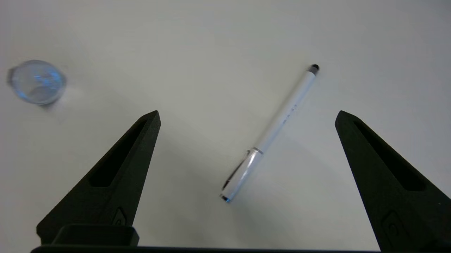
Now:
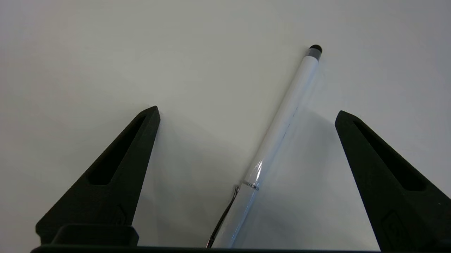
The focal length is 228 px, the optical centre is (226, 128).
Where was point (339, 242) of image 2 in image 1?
[309, 208]
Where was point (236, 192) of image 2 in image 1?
[242, 165]
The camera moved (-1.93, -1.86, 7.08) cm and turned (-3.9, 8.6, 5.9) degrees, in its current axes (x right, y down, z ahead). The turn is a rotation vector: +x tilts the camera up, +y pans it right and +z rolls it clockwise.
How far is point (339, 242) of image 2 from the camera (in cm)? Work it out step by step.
Same point in image 1: (309, 208)
Lens distortion: small
With the camera's turn undone = (309, 208) rotated by (3.9, -8.6, -5.9) degrees = (277, 181)
Parallax in x = 277 - 339 = -62 px
Pixels from centre = 277 - 226 = 51 px
Depth = (focal length * move right - pixels from centre * move ahead) / parallax = (228 * (-1.93) - 51 * 7.08) / (-62) = (-440.04 - 361.08) / (-62) = -801.12 / (-62) = 12.9 cm
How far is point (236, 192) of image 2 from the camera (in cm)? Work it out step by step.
Same point in image 1: (242, 165)
Lens distortion: small
With the camera's turn undone = (242, 165) rotated by (3.9, -8.6, -5.9) degrees = (211, 149)
Parallax in y = 149 - 192 = -43 px
Pixels from centre = 149 - 128 = 21 px
Depth = (focal length * move down - pixels from centre * move ahead) / parallax = (228 * (-1.86) - 21 * 7.08) / (-43) = (-424.08 - 148.68) / (-43) = -572.76 / (-43) = 13.3 cm
